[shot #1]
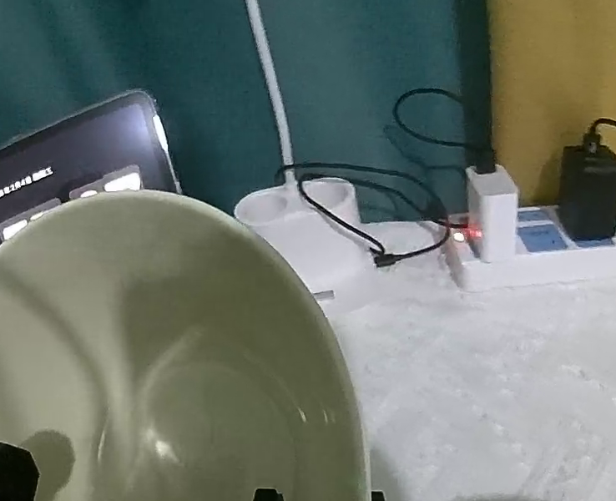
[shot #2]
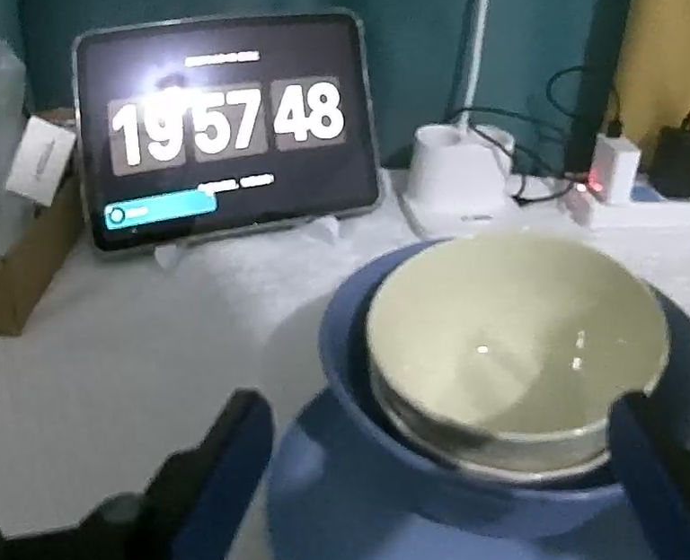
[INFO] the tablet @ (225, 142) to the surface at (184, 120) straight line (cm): 3.8
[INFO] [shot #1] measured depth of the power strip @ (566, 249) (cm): 35.6
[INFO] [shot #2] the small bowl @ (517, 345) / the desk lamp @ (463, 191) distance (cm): 25.2
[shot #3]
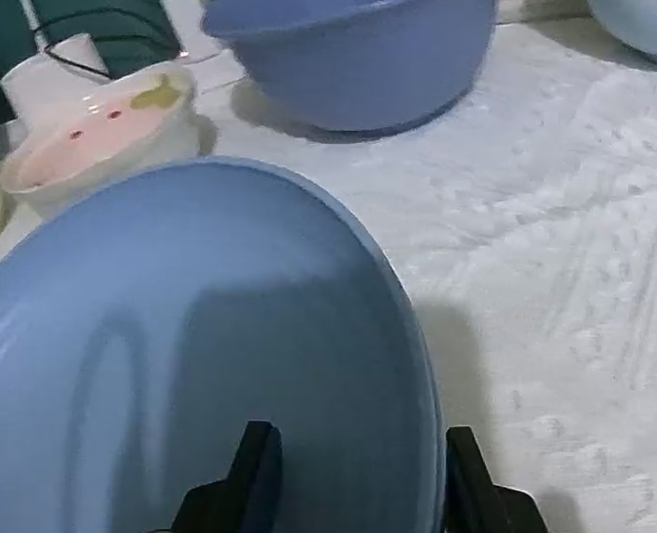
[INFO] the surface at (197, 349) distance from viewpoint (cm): 16.8
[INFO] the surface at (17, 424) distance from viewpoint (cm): 17.7
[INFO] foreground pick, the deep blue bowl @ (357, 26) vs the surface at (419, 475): surface at (419, 475)
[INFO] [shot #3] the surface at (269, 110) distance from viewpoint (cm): 36.5
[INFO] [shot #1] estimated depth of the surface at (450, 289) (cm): 38.1
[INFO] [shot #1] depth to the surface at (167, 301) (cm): 13.5
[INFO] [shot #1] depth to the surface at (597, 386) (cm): 28.3
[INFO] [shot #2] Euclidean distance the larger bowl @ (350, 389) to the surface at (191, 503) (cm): 12.4
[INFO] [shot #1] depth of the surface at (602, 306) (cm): 33.6
